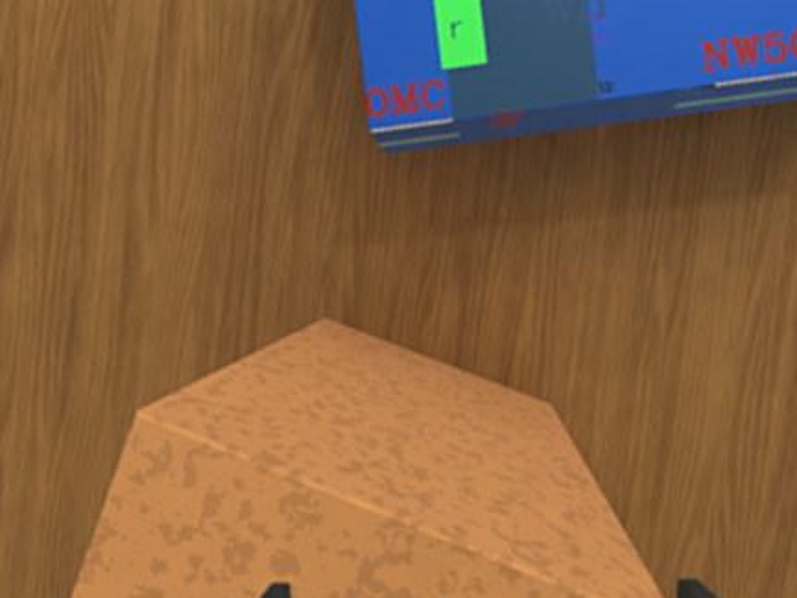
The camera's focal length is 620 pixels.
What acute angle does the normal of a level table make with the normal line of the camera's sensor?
7°

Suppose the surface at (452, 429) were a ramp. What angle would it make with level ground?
90°

